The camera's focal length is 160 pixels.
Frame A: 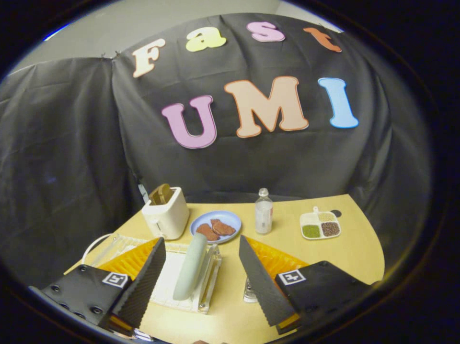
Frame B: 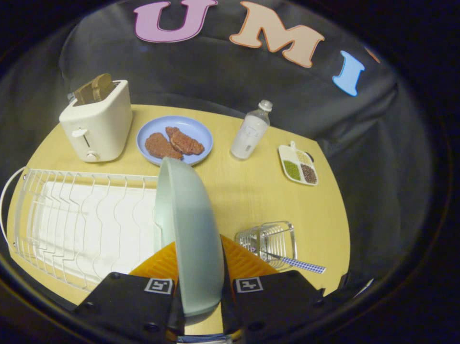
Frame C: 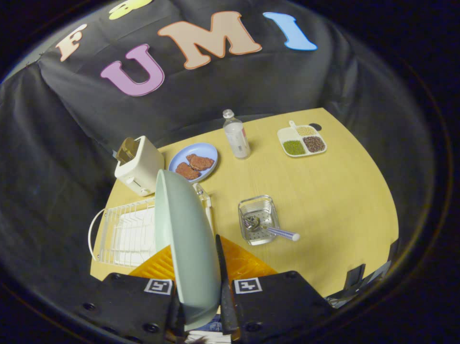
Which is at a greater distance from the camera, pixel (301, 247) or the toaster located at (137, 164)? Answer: The toaster located at (137, 164)
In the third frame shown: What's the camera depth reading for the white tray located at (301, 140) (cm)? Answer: 50.8 centimetres
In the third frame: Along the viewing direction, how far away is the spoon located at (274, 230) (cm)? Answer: 30.8 centimetres
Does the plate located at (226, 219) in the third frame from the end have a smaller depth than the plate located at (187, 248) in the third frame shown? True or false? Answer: False
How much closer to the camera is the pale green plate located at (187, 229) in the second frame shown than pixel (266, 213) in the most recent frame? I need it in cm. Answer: 30.0 centimetres
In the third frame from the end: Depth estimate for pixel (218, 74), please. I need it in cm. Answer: 65.7 centimetres
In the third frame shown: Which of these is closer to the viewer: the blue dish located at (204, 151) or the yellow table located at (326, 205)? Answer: The yellow table
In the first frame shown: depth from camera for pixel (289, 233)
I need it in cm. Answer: 50.8 centimetres
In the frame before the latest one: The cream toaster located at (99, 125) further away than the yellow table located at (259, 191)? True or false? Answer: False
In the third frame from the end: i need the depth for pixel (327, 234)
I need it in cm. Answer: 43.1 centimetres
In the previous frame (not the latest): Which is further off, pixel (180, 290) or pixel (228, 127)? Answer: Pixel (228, 127)
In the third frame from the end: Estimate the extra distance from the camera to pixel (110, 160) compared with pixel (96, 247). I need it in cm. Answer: 28.5 centimetres
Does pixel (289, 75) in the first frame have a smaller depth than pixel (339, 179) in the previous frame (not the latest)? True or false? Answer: True
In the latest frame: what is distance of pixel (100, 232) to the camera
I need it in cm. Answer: 48.8 centimetres
